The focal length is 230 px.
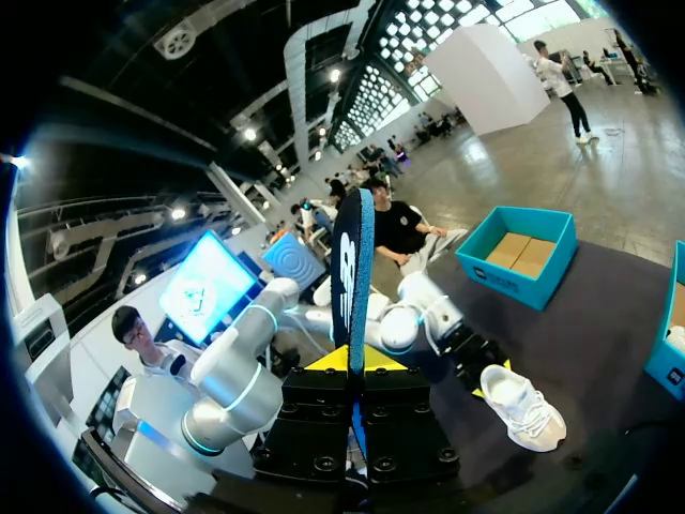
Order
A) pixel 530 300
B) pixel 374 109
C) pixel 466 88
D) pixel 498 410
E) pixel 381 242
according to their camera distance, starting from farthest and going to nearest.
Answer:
pixel 374 109
pixel 466 88
pixel 381 242
pixel 530 300
pixel 498 410

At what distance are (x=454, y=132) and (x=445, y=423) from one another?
26.608ft

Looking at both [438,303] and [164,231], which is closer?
[438,303]

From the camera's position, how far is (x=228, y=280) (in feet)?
5.82

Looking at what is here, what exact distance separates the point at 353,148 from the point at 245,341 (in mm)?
7797

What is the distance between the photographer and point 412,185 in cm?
535.8

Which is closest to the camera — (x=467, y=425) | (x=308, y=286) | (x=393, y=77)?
(x=467, y=425)

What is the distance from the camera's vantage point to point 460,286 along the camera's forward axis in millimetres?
831

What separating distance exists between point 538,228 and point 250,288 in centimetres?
207.1

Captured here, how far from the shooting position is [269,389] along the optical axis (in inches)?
12.90

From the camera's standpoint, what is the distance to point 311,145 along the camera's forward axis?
23.194 ft

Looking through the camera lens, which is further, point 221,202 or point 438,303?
point 221,202

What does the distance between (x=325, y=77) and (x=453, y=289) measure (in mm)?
7219

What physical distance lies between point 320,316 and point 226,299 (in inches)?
62.97

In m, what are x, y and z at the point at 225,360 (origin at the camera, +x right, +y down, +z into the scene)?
(-0.218, 0.160, 0.300)

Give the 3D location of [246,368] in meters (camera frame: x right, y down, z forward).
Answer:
(-0.190, 0.181, 0.322)

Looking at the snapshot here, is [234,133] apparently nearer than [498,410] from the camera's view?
No

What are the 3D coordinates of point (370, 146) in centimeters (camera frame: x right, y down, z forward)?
(44.8, -395.2, 688.2)

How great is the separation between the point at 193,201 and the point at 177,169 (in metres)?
1.79

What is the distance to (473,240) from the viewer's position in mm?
788

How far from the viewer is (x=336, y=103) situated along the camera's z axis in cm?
639.6

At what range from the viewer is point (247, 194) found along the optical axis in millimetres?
7097

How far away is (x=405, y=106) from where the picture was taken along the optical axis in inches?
243.75
